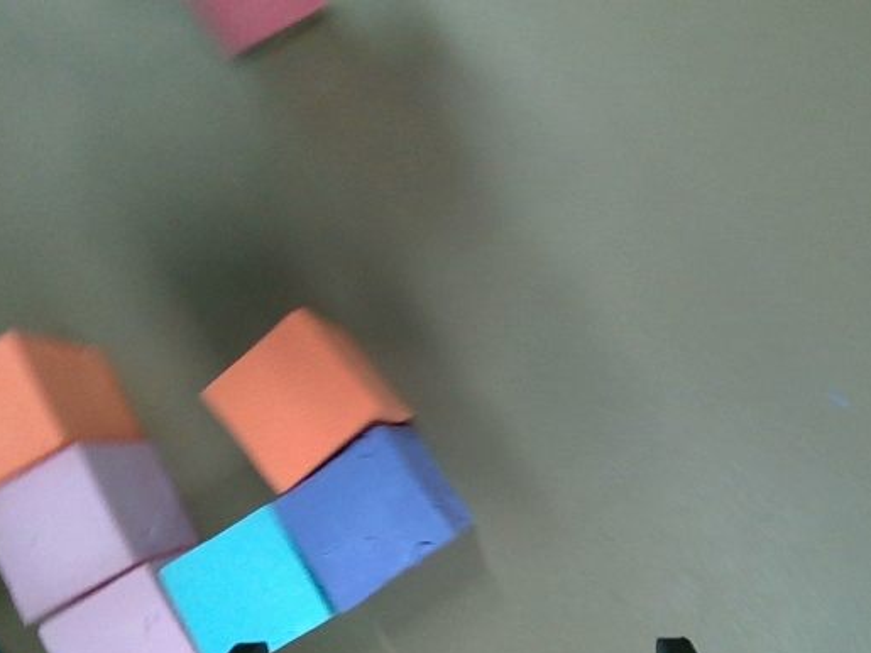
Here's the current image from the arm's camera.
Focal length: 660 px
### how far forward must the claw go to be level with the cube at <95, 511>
About 13.5 centimetres, forward only.

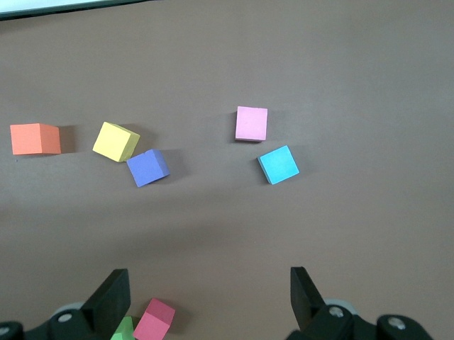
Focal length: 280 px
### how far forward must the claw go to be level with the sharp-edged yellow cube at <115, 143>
About 39.2 centimetres, forward only.

